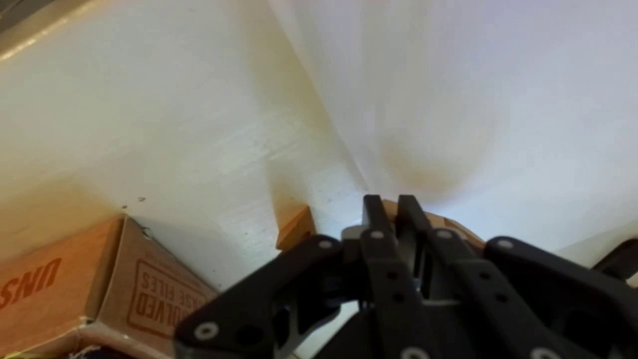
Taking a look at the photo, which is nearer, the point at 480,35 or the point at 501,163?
the point at 480,35

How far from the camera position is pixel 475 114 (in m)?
0.170

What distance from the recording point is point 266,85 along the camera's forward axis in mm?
140

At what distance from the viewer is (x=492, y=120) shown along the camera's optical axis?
0.574 ft

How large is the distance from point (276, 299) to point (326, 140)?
8.6cm

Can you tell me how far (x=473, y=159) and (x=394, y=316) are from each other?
0.438 feet

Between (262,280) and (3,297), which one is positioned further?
(3,297)

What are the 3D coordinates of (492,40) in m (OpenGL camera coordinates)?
(0.068, 0.056, -0.145)

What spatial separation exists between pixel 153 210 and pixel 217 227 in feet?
0.106

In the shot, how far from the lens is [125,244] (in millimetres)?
163

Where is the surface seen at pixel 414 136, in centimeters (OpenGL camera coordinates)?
(4.4, 2.1, -17.3)

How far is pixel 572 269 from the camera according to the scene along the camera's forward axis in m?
0.107

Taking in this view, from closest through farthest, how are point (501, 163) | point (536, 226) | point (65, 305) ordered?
point (65, 305), point (501, 163), point (536, 226)

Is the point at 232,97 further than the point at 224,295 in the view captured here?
Yes

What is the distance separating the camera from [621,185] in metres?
0.232

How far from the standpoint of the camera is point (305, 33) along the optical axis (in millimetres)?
130

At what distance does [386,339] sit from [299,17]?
10.4 cm

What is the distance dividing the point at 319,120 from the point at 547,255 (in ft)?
0.316

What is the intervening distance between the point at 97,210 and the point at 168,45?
9.0 centimetres

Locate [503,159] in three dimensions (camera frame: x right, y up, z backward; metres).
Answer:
(0.097, 0.011, -0.196)

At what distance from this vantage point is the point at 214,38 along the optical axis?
4.91 inches

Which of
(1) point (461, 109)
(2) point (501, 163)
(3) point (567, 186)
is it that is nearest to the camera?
(1) point (461, 109)

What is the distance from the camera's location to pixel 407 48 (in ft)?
0.462
